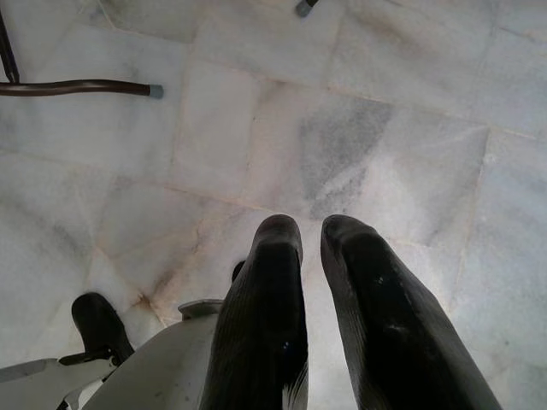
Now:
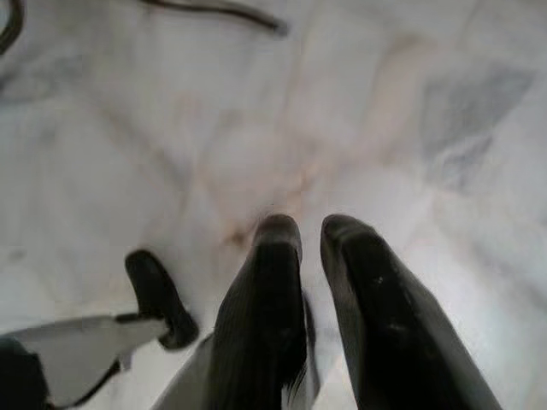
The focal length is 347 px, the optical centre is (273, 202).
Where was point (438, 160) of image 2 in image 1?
[319, 196]
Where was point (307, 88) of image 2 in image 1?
[190, 145]
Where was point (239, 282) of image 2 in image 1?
on the gripper
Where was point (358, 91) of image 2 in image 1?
[238, 142]
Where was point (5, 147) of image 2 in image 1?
out of view
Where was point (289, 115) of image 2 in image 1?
[176, 174]
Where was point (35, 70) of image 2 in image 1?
out of view
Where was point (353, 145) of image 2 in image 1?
[240, 194]
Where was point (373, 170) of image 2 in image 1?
[261, 215]
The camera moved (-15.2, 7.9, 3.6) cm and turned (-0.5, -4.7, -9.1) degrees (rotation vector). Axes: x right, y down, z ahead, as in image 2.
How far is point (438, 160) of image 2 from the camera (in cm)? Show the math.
In image 1: (319, 196)
Lens distortion: small
With the camera's turn undone = (319, 196) rotated by (0.5, 4.7, 9.1) degrees = (349, 203)
Disparity in x = 349 - 438 = -89 px
Pixels from centre = 349 - 273 = 76 px
Depth = (focal length * move right - pixels from centre * move ahead) / disparity = (347 * (-15.2) - 76 * 3.6) / (-89) = (-5274.4 - 273.6) / (-89) = -5548 / (-89) = 62.3 cm
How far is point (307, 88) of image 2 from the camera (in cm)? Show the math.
In image 1: (190, 145)
Lens distortion: small
With the camera's turn undone = (190, 145) rotated by (0.5, 4.7, 9.1) degrees = (229, 133)
Disparity in x = 229 - 307 = -78 px
Pixels from centre = 229 - 273 = -44 px
Depth = (focal length * move right - pixels from centre * move ahead) / disparity = (347 * (-15.2) - (-44) * 3.6) / (-78) = (-5274.4 - (-158.4)) / (-78) = -5116 / (-78) = 65.6 cm
